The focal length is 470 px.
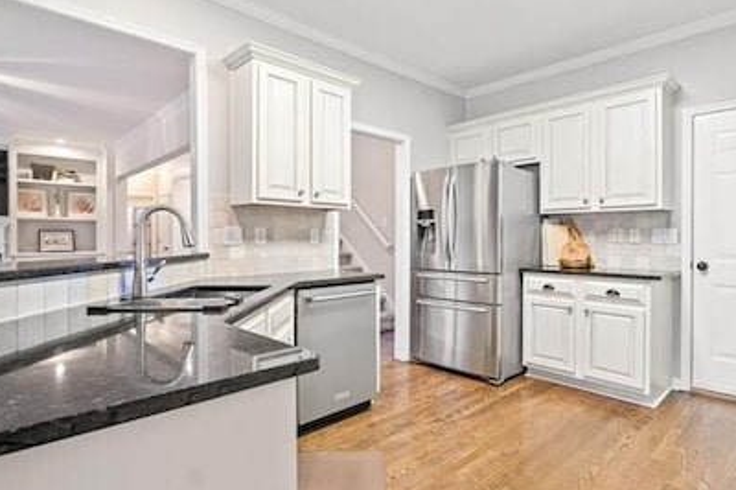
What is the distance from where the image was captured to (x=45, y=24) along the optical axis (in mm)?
2284

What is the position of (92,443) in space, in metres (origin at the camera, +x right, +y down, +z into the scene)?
(-0.40, 0.29, 0.74)

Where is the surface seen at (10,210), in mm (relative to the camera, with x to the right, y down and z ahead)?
(-1676, -171, 2338)

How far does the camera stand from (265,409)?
915 mm

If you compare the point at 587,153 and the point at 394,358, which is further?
the point at 394,358

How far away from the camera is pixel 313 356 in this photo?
967 mm

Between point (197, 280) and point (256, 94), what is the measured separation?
112 centimetres

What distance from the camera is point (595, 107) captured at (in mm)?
3300

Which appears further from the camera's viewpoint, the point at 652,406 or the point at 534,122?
the point at 534,122

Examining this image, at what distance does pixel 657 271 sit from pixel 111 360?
3.30 meters

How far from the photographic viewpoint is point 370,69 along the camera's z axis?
12.3 feet

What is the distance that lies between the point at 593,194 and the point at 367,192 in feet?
9.46

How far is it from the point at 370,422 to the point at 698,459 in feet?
5.46

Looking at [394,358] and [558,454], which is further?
[394,358]

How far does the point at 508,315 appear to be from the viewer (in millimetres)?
3531

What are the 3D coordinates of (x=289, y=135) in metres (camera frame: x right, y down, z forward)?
(-0.46, -0.67, 2.86)

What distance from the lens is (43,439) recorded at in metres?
0.67

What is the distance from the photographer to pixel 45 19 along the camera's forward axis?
2274mm

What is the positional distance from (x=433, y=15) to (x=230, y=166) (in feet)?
5.51

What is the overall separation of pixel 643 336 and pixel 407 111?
253 centimetres

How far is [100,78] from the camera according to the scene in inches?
99.1

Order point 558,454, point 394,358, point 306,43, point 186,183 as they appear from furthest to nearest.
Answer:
point 394,358 → point 306,43 → point 186,183 → point 558,454

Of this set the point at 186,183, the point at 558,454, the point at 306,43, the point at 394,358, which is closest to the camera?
the point at 558,454
